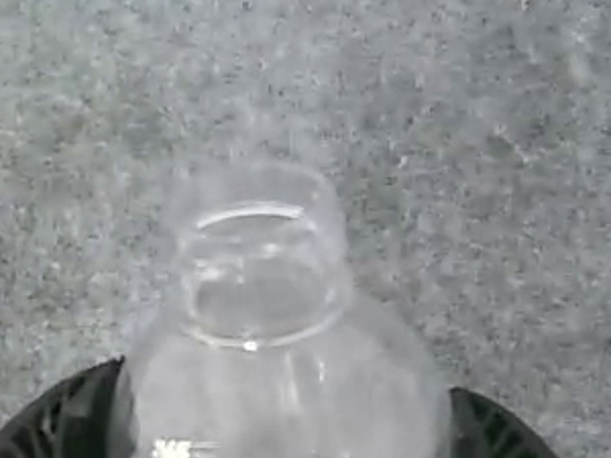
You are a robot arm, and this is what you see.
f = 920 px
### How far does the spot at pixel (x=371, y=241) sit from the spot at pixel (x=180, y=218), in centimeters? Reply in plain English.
Approximately 5.2 cm.

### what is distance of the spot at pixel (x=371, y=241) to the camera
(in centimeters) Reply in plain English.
Roughly 24.2 cm from the viewpoint.

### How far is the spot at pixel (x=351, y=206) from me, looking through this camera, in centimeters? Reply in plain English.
It's roughly 24.5 cm from the lens.

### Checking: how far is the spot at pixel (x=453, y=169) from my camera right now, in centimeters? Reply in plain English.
Around 24.5 cm.

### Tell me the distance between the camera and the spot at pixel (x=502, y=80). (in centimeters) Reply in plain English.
Around 25.0 cm.

